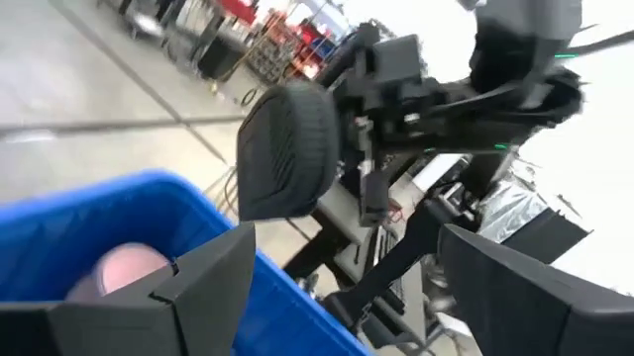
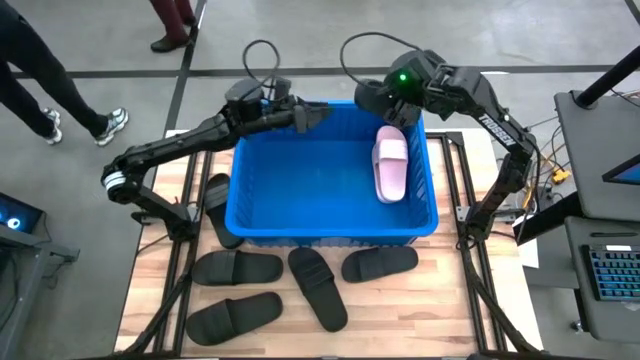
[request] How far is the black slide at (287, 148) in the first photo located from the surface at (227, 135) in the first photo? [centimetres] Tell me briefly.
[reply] Roughly 331 cm.
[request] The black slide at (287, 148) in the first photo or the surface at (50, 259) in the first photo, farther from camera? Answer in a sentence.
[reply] The surface at (50, 259) in the first photo is more distant.
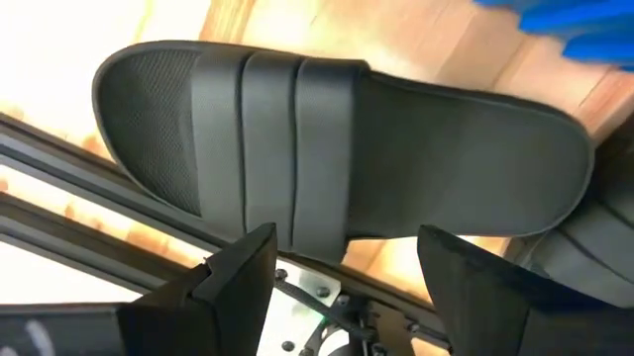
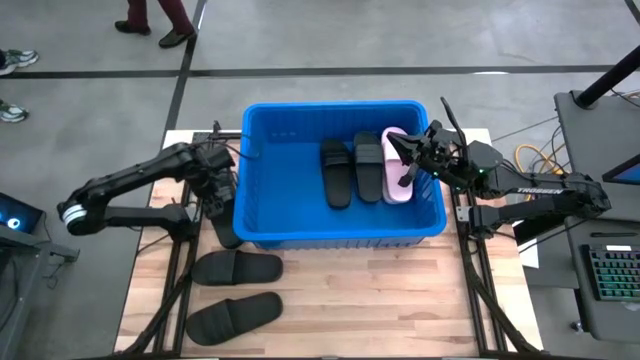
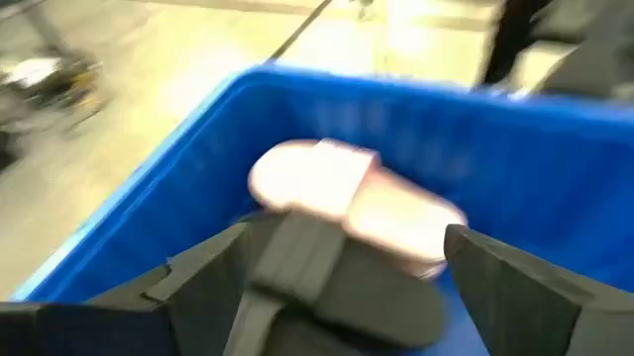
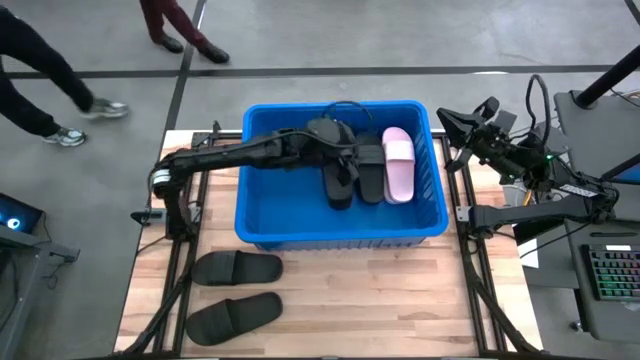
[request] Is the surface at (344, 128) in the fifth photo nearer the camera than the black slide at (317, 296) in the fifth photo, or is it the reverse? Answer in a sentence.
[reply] The black slide at (317, 296) in the fifth photo is nearer the lens.
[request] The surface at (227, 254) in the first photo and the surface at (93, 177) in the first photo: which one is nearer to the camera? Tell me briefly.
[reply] Should be the surface at (227, 254) in the first photo.
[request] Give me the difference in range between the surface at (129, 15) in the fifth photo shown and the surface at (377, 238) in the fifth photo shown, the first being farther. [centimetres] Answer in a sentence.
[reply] My estimate is 286 cm.
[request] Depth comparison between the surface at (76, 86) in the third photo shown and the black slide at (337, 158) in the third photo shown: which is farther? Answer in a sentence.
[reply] The surface at (76, 86) in the third photo shown lies farther out.
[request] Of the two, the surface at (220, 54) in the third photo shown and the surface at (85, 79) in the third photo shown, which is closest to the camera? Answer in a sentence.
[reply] The surface at (220, 54) in the third photo shown is closer.
